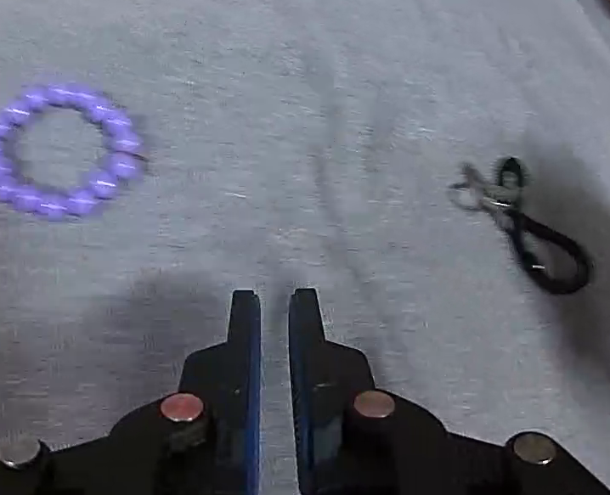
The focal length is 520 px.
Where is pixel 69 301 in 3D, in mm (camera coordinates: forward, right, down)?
(142, -69, 18)

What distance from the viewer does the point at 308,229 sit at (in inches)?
7.08

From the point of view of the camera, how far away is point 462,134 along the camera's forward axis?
0.776 ft

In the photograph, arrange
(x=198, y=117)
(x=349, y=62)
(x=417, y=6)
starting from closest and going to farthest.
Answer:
(x=198, y=117) < (x=349, y=62) < (x=417, y=6)

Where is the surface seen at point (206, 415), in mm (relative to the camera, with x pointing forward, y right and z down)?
(75, -14, 26)

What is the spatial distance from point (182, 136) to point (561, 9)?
0.390 metres

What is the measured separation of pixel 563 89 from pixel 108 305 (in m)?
0.309

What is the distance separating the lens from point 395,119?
0.224 meters

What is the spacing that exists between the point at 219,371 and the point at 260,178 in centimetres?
10.6

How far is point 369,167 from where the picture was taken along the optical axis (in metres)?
0.204

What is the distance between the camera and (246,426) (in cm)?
7.7

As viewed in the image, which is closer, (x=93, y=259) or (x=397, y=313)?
(x=93, y=259)

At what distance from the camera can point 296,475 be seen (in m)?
0.137

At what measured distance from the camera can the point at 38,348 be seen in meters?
0.133

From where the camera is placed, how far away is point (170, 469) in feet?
0.229

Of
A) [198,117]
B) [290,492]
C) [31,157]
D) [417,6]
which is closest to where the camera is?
[290,492]

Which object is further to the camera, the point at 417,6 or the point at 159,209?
the point at 417,6

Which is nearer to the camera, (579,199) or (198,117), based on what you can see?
(198,117)

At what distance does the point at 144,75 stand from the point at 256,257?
88mm

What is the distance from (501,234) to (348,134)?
7.8 centimetres

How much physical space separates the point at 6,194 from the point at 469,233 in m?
0.173

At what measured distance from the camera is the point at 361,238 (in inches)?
7.31

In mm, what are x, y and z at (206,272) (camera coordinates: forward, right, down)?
(161, -31, 8)
